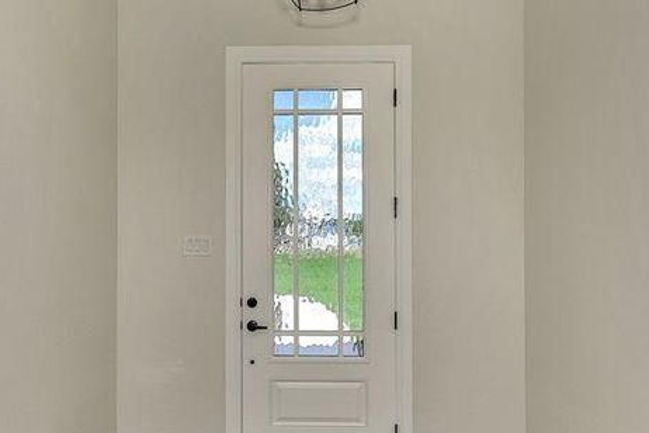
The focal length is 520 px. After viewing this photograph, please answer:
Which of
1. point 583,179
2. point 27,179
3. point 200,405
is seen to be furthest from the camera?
point 200,405

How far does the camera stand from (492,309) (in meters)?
2.87

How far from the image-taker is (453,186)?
9.60ft

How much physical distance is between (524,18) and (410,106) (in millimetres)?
778

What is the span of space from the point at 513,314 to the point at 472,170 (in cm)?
82

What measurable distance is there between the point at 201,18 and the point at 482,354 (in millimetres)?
2423

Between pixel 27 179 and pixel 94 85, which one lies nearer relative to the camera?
pixel 27 179

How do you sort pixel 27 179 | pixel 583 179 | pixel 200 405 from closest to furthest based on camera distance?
pixel 27 179 → pixel 583 179 → pixel 200 405

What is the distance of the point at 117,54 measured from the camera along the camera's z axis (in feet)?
9.67

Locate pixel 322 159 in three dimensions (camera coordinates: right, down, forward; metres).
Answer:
(-0.02, -0.30, 2.94)

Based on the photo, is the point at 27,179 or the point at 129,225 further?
the point at 129,225

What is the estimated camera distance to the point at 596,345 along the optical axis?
2.16m

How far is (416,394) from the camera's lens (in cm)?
283

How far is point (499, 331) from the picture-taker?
286 centimetres

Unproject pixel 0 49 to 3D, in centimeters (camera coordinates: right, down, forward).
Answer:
(-114, -58, 185)

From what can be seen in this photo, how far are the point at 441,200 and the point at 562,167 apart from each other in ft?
2.07

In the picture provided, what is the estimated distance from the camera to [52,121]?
219cm

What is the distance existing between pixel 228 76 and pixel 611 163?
1.94m

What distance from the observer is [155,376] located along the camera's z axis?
278 cm

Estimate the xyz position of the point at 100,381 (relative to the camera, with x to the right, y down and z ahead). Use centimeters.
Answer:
(-115, 85, 256)

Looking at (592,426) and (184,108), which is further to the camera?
(184,108)

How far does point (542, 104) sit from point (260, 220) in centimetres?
157

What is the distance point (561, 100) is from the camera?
8.41 feet
